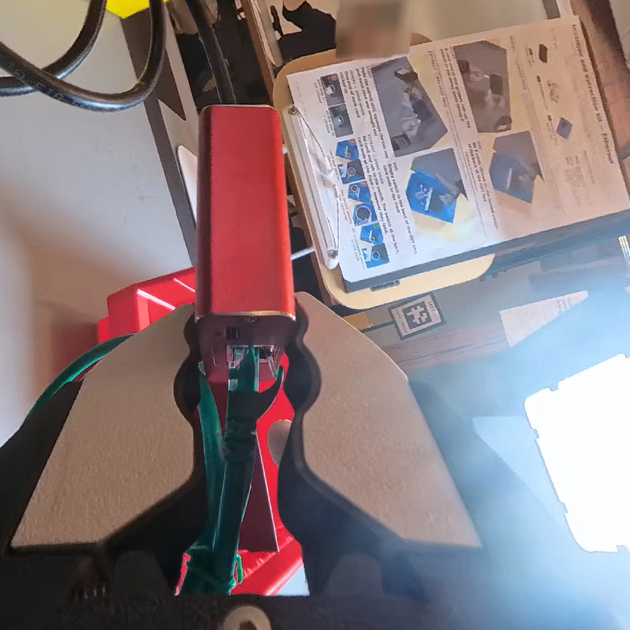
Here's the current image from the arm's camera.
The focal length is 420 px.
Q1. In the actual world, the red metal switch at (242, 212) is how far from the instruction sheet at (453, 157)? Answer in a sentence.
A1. The segment joining the red metal switch at (242, 212) and the instruction sheet at (453, 157) has a length of 57.2 cm.

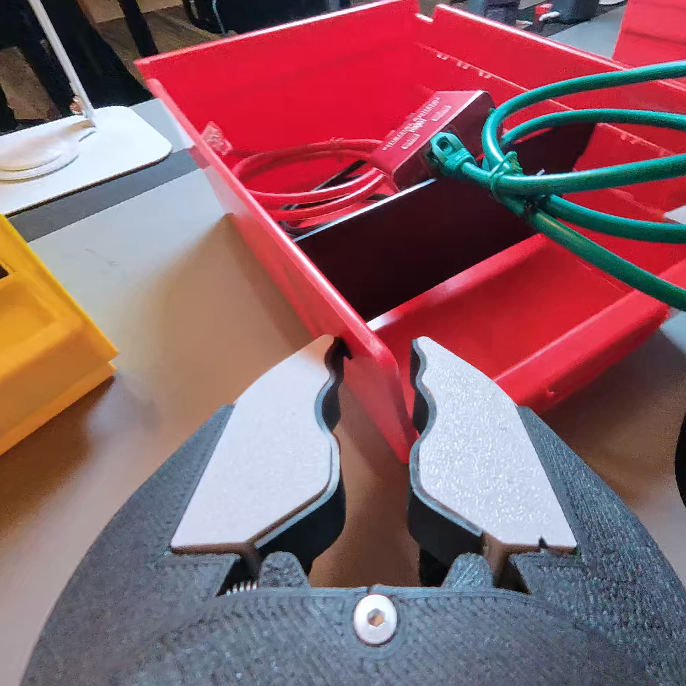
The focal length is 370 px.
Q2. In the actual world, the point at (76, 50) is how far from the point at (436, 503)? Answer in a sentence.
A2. The segment joining the point at (76, 50) and the point at (436, 503) has a length of 210.3 cm.

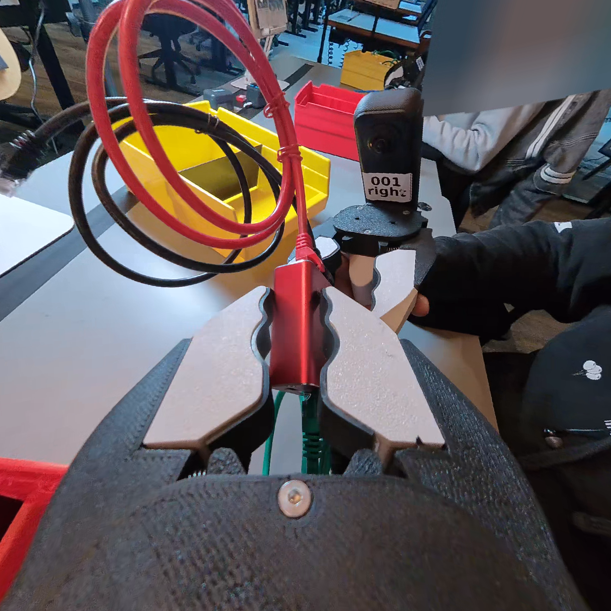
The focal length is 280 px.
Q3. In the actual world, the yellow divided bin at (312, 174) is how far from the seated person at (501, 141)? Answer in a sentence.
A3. The segment joining the yellow divided bin at (312, 174) and the seated person at (501, 141) has a length of 66.9 cm.

